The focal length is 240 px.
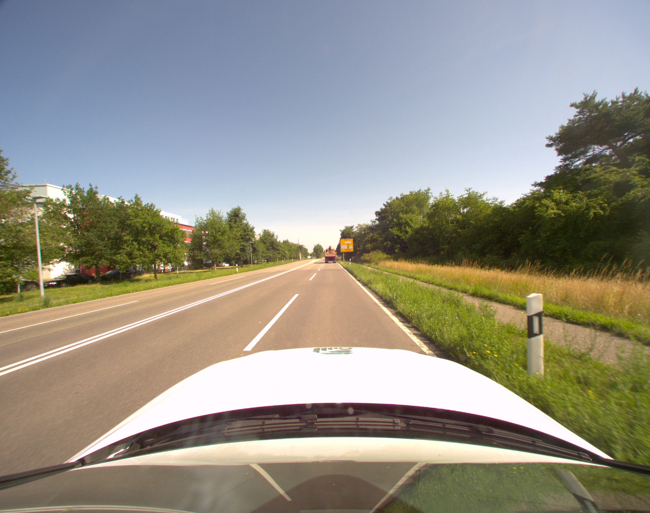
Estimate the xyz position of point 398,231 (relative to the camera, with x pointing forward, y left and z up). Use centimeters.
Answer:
(4365, -1229, 418)

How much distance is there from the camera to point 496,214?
27983 millimetres

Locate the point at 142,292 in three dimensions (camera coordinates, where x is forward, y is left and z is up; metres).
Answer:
(13.50, 10.36, -2.08)

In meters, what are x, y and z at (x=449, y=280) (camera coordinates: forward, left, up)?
(11.25, -5.53, -1.15)

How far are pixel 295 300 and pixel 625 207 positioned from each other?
77.8ft

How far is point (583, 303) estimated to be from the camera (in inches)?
250

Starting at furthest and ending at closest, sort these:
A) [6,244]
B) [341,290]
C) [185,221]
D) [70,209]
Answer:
[185,221] > [70,209] > [6,244] > [341,290]

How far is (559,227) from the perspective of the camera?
19.4 metres

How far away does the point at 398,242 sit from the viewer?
147 feet

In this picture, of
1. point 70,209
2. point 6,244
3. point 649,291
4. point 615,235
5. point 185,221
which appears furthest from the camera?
point 185,221

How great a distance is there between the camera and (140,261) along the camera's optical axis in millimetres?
25659

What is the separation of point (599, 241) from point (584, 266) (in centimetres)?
198

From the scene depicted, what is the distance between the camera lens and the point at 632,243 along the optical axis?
15.4 m

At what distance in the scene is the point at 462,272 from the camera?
12.4 m

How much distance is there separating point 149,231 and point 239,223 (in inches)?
1205

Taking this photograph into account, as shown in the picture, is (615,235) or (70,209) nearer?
(615,235)

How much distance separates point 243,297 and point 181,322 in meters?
3.63

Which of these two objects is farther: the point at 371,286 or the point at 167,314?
the point at 371,286

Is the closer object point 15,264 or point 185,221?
point 15,264

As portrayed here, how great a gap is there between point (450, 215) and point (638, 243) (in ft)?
60.5

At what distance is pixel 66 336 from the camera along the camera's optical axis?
16.9 ft

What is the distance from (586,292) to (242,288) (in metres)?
12.4

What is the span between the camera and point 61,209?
25.7 meters
